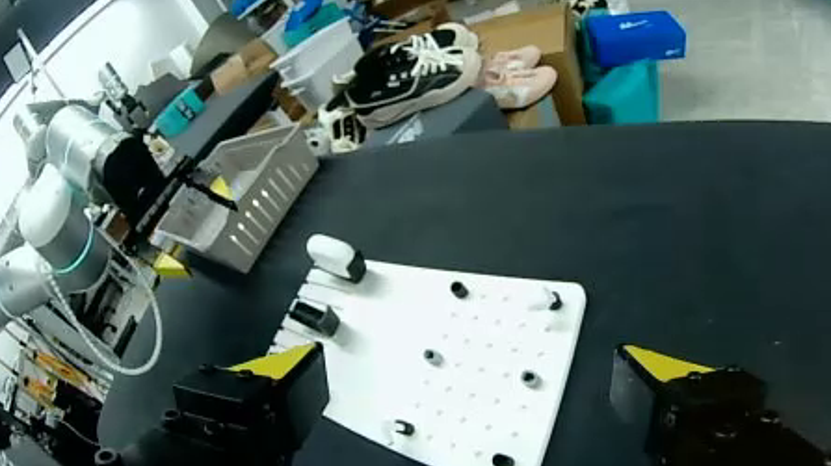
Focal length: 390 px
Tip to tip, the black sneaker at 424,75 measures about 293 mm.
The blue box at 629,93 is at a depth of 1134 mm.
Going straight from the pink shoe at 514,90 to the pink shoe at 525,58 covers 156 mm.
